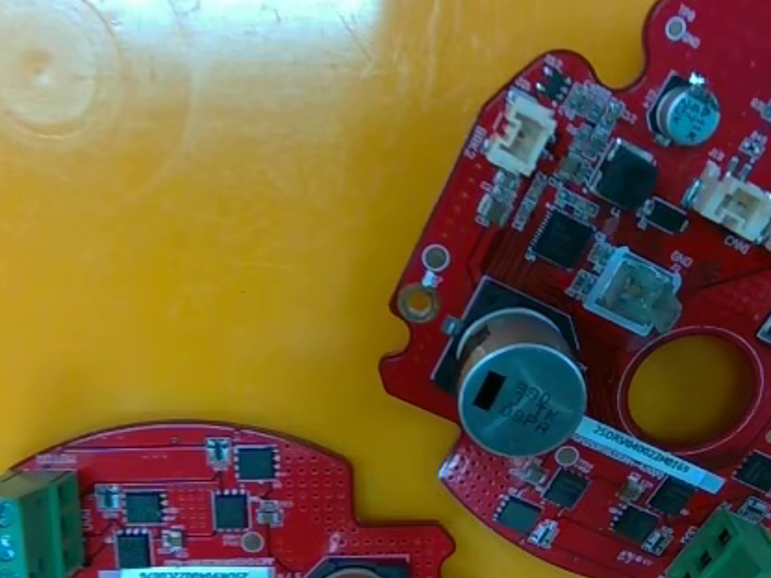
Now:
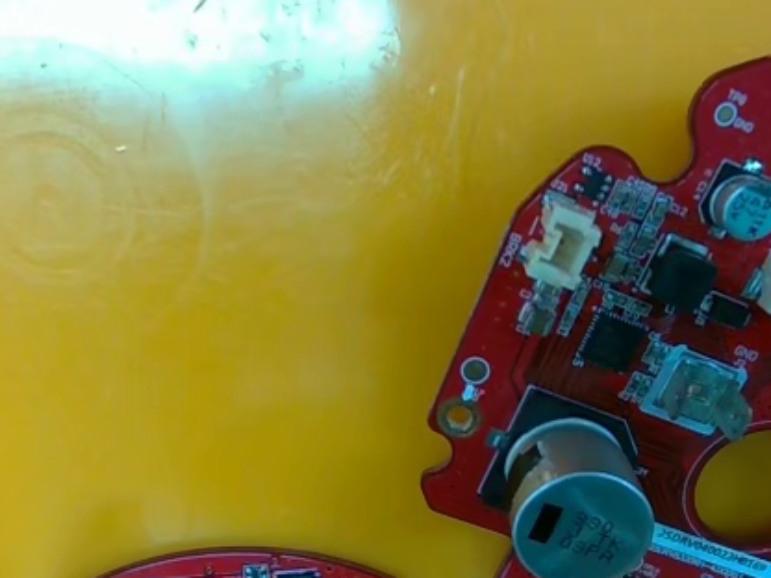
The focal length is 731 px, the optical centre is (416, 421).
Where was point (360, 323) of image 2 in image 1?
[332, 210]
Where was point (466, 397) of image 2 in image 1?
[425, 283]
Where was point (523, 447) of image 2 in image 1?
[475, 329]
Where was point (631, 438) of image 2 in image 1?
[574, 333]
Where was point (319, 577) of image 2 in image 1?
[278, 453]
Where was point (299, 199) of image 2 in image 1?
[283, 84]
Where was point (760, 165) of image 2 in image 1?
[703, 80]
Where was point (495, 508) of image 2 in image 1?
[446, 392]
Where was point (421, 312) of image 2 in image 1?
[390, 204]
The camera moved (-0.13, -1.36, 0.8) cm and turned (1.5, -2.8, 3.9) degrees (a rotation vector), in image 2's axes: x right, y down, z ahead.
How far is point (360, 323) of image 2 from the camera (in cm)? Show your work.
Match in image 1: (332, 210)
Lens distortion: small
Corrected for the turn = (332, 210) rotated by (-1.5, 2.8, -3.9) degrees = (355, 236)
Parallax in y = 236 - 323 = -87 px
Pixels from centre = 236 - 421 = -185 px
Depth = (focal length × move down - pixels from centre × move ahead) / parallax = (731 × (-1.36) - (-185) × 0.8) / (-87) = (-994.16 - (-148)) / (-87) = -846.16 / (-87) = 9.7 cm
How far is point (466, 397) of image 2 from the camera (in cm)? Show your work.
Match in image 1: (425, 283)
Lens distortion: small
Corrected for the turn = (425, 283) rotated by (-1.5, 2.8, -3.9) degrees = (452, 301)
Parallax in y = 301 - 397 = -96 px
Pixels from centre = 301 - 421 = -120 px
Depth = (focal length × move down - pixels from centre × move ahead) / parallax = (731 × (-1.36) - (-120) × 0.8) / (-96) = (-994.16 - (-96)) / (-96) = -898.16 / (-96) = 9.4 cm
